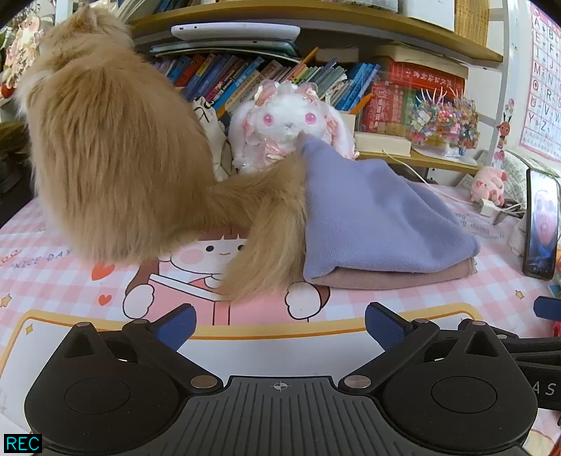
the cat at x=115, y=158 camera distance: 8.4 in
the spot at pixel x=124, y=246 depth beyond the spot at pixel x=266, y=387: 7.9 in
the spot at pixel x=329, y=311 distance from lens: 8.9 in
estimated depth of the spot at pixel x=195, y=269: 10.5 in
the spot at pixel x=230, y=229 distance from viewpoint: 12.8 in
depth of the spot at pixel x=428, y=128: 18.1 in
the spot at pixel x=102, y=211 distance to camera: 9.2 in
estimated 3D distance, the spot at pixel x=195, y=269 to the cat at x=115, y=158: 5.7 in
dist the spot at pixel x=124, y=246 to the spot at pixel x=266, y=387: 10.5 in
